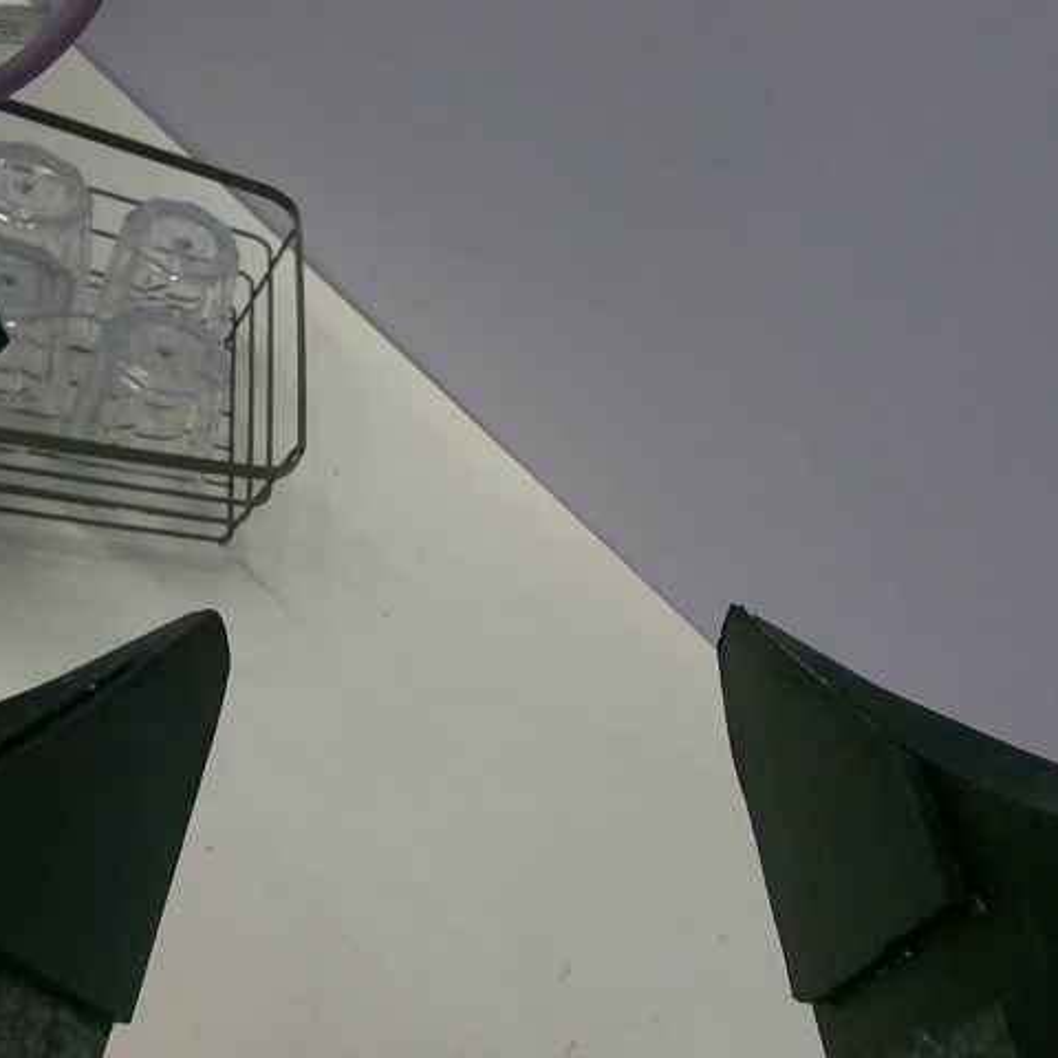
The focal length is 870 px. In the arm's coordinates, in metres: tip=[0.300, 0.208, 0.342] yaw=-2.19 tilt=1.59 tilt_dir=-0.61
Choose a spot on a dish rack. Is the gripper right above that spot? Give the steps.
Dish rack: at (20, 479)
Where the gripper would land: (150, 1012)
Offset right in the picture ≈ -0.142 m
Offset up in the picture ≈ 0.258 m
Picture right, in the arm's axes = (cos(yaw), sin(yaw)) = (cos(-2.19), sin(-2.19)) = (-0.580, -0.814)
Picture up, in the arm's axes = (-sin(yaw), cos(yaw)) = (0.814, -0.580)
Move = offset right × picture right + offset up × picture up = -0.142 × (-0.580, -0.814) + 0.258 × (0.814, -0.580) = (0.292, -0.034) m
Target = tip + move = (0.300, 0.208) + (0.292, -0.034) = (0.592, 0.174) m
Length of the move = √(0.292² + (-0.034)²) = 0.294 m
Lined up (within 0.02 m)? 0.294 ≥ 0.02, so no
